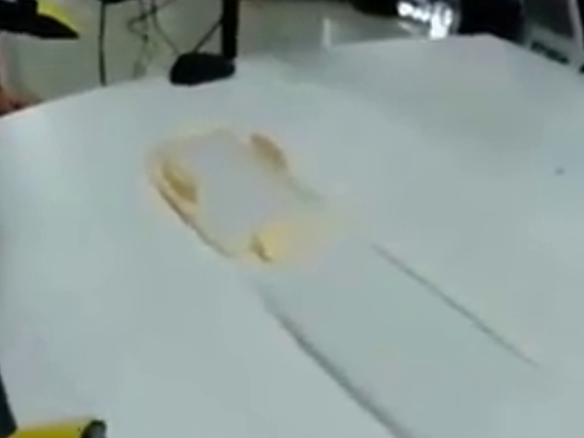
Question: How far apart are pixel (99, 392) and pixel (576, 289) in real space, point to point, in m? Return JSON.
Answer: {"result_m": 0.362}

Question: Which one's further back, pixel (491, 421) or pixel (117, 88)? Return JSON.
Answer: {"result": "pixel (117, 88)"}

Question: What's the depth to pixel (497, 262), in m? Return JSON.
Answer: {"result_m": 0.363}

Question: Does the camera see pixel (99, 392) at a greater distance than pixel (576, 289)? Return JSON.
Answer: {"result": false}

